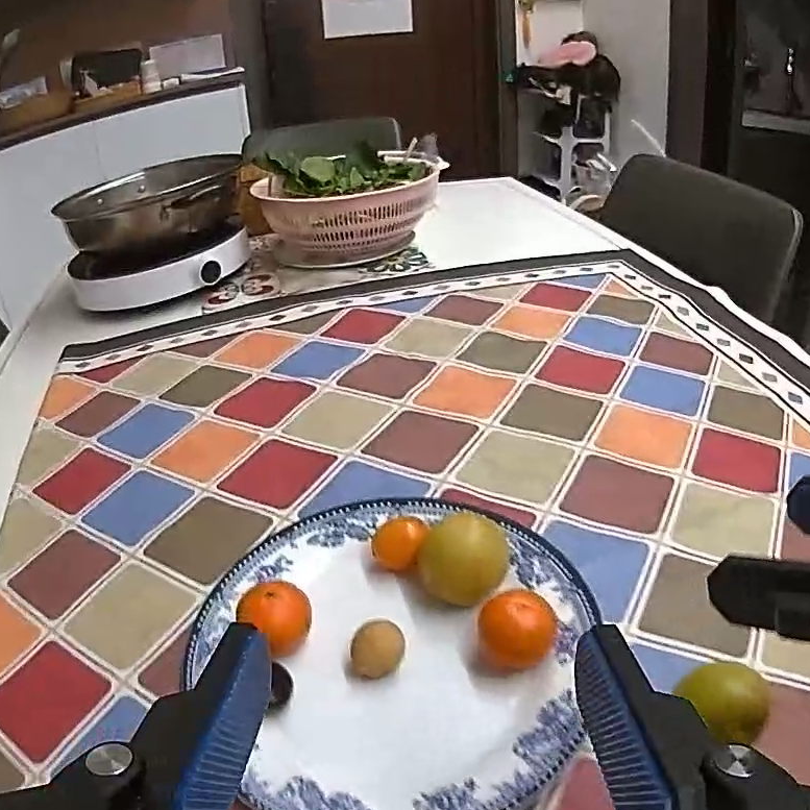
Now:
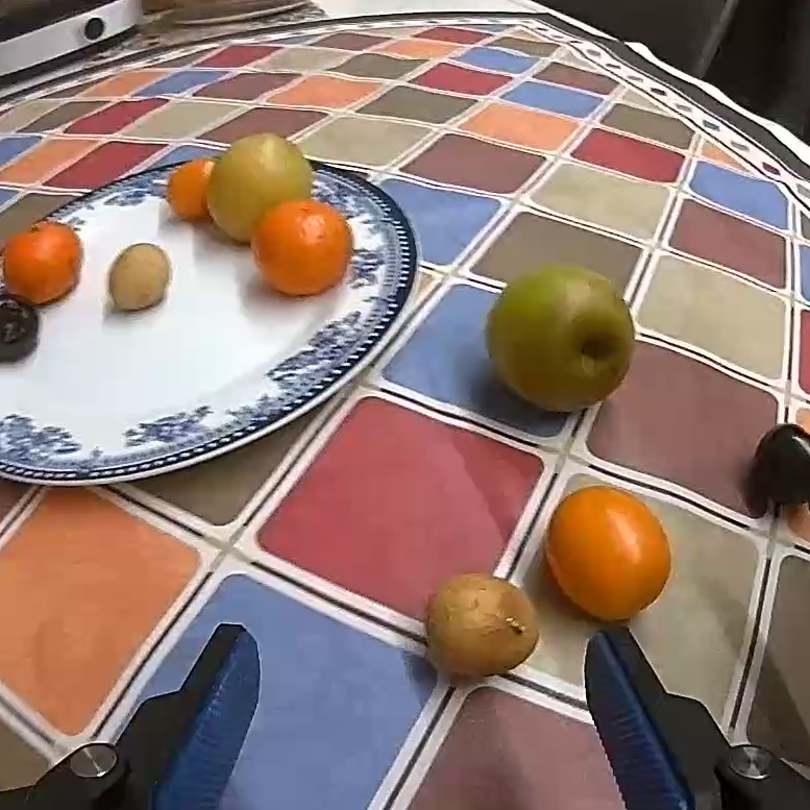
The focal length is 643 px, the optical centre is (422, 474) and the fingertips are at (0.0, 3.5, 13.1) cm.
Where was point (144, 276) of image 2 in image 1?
[384, 649]
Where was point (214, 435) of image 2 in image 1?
[488, 808]
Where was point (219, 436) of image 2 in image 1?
[492, 809]
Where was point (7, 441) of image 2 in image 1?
[304, 805]
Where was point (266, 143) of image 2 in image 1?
[471, 526]
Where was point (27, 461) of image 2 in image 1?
out of view
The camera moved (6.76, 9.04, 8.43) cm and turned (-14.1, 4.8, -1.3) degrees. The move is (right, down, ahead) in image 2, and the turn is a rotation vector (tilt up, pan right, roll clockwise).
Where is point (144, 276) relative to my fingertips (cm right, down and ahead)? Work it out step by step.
Same point in image 1: (384, 649)
Lens distortion: too large to triangulate
Estimated depth: about 23.4 cm
Right of the camera: about -11.3 cm
Down from the camera: about -8.0 cm
From the fingertips = (right, down, depth) - fingertips = (-11.3, -8.0, 23.4) - (0.0, 3.5, 13.1) = (-11.3, -11.5, 10.3) cm
If I closed now, would that point be between the fingertips? no
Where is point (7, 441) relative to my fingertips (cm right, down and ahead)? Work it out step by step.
Same point in image 1: (304, 805)
Lens distortion: too large to triangulate
Estimated depth: about 19.0 cm
Right of the camera: about -14.5 cm
Down from the camera: about -1.2 cm
From the fingertips = (right, down, depth) - fingertips = (-14.5, -1.2, 19.0) - (0.0, 3.5, 13.1) = (-14.5, -4.7, 5.9) cm
If I closed now, would that point be between the fingertips? no
